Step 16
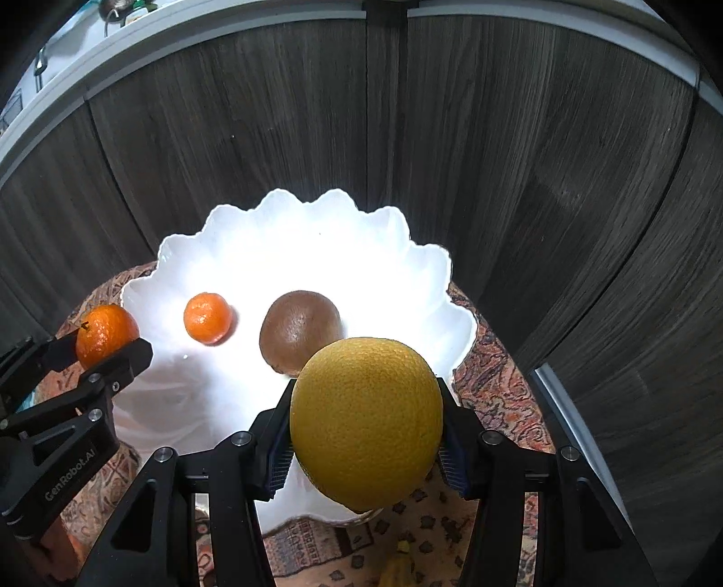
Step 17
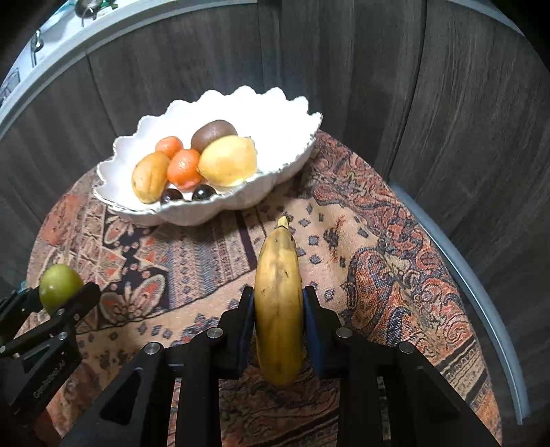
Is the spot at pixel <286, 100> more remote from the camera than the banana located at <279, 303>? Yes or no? Yes
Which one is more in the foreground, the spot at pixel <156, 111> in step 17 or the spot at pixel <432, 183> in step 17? spot at pixel <432, 183> in step 17
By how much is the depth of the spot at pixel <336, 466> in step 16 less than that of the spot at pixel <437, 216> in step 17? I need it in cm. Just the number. 17.2
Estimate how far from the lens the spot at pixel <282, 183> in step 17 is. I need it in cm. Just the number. 23.6
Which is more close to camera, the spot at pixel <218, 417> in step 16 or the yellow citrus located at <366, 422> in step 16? yellow citrus located at <366, 422> in step 16
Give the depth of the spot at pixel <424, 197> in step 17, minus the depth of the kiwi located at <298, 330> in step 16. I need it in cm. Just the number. 7.6
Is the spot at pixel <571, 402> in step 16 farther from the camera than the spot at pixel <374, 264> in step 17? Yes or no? Yes
